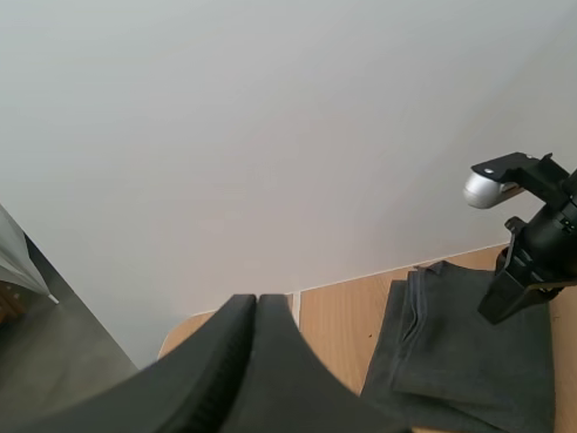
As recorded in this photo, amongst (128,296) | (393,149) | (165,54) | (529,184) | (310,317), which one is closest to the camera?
(529,184)

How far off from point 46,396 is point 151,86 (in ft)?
5.994

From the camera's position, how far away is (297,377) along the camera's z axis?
2.97 inches

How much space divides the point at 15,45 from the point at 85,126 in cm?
11.2

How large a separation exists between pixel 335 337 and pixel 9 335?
7.845ft

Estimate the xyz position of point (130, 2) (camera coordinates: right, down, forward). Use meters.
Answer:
(-0.168, -0.227, 0.480)

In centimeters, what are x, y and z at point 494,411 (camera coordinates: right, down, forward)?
(19.9, 18.8, 43.7)

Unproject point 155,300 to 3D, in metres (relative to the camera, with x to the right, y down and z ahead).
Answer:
(-0.210, 0.134, 0.736)

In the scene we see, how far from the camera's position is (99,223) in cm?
65.6

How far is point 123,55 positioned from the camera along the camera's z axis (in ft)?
1.687

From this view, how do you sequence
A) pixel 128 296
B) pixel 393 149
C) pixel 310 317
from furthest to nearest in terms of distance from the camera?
pixel 128 296, pixel 310 317, pixel 393 149

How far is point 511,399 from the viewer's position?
439mm

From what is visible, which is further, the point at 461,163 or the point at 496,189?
the point at 461,163

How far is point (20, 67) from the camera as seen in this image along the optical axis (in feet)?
1.741

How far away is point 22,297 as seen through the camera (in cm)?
264.4

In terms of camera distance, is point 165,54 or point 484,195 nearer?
point 484,195

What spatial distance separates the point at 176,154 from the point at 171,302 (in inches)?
10.48

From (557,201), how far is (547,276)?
61mm

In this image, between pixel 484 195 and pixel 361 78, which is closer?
pixel 484 195

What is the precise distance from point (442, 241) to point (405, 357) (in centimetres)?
18.7

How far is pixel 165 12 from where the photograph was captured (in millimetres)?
483

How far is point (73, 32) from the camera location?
1.647ft

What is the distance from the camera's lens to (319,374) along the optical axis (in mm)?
78
